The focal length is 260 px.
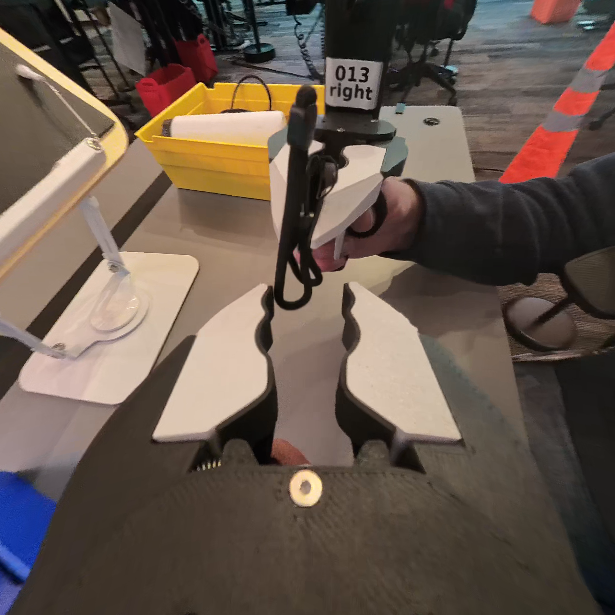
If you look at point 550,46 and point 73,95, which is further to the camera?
point 550,46

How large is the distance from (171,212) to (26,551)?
461mm

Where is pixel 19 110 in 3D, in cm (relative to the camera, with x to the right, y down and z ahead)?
(-26.1, -17.8, 23.7)

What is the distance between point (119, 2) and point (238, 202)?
11.622 feet

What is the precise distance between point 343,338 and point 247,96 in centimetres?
61.0

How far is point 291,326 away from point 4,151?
0.30 m

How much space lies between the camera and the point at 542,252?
28.5 centimetres

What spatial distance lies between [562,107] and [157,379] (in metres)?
1.51

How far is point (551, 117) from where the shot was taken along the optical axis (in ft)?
3.27

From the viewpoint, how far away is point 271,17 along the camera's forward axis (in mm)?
3989

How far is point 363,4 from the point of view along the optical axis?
0.15 metres

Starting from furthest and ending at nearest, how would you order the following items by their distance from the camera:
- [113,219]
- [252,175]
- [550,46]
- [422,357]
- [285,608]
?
[550,46] → [113,219] → [252,175] → [422,357] → [285,608]

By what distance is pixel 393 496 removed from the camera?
48mm

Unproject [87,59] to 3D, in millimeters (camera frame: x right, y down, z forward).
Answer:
(-1630, -1840, 1938)

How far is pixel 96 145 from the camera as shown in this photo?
0.26 meters

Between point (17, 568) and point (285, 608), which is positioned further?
point (17, 568)

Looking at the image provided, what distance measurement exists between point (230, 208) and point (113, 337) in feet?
0.92

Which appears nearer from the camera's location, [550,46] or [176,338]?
[176,338]

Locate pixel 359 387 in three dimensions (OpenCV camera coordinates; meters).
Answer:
(0.015, 0.022, 0.073)

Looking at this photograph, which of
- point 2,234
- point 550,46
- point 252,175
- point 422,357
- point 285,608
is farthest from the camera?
point 550,46

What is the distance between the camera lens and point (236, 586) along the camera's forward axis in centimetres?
3.8

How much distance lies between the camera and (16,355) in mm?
344

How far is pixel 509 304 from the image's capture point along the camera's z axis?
42.46 inches
